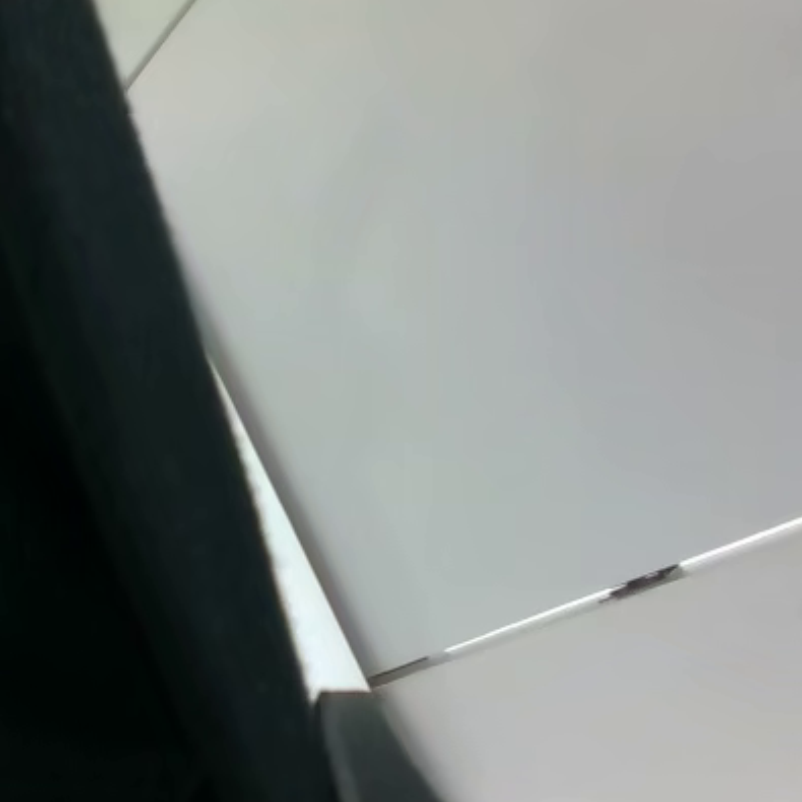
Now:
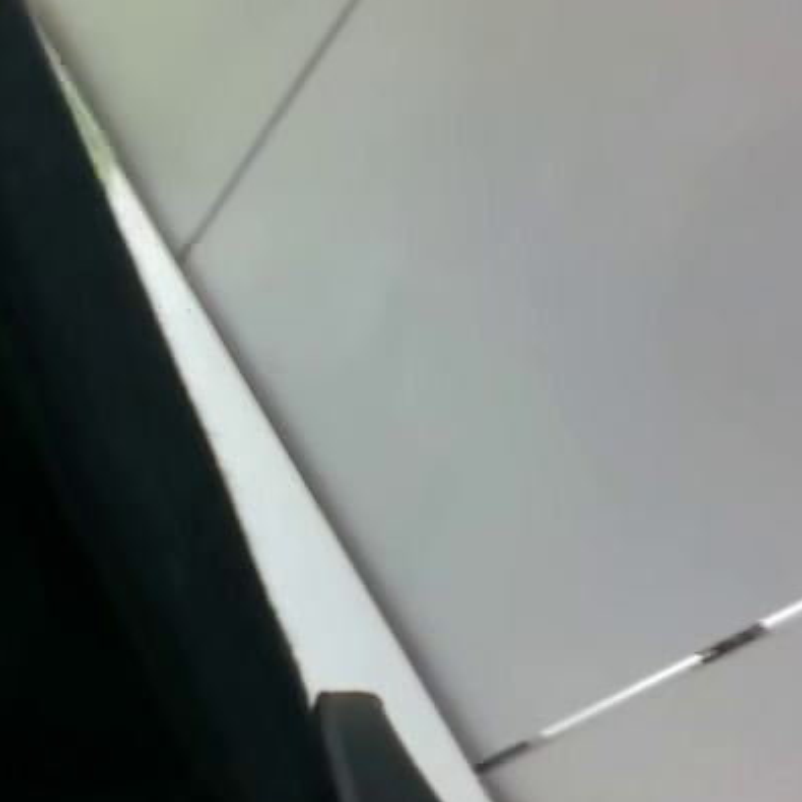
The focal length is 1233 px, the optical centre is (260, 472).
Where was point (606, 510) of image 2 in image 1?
[530, 433]
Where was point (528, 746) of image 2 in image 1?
[428, 661]
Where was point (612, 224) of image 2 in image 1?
[568, 125]
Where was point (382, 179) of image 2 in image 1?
[323, 49]
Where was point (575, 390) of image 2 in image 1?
[511, 303]
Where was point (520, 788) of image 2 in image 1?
[411, 699]
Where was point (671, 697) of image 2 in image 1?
[576, 628]
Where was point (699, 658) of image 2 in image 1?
[610, 592]
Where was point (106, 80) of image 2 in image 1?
out of view
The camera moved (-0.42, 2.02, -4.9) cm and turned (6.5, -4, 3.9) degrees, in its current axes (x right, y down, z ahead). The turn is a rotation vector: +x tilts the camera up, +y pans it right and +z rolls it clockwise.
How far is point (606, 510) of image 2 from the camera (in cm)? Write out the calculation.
Same point in image 1: (530, 433)
Lens distortion: small
Corrected for the turn = (530, 433) rotated by (-6.5, 4, -3.9) degrees = (624, 552)
Disparity in y = 552 - 510 = 42 px
Pixels from centre = 552 - 472 = 80 px
Depth = (focal length * move down - pixels from centre * move ahead) / disparity = (1233 * 2.02 - 80 * (-4.9)) / 42 = (2490.66 - (-392)) / 42 = 2882.66 / 42 = 68.6 cm
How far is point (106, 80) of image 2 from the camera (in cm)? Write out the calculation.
Same point in image 1: out of view, so can't triangulate
Estimated depth ~ 94.5 cm
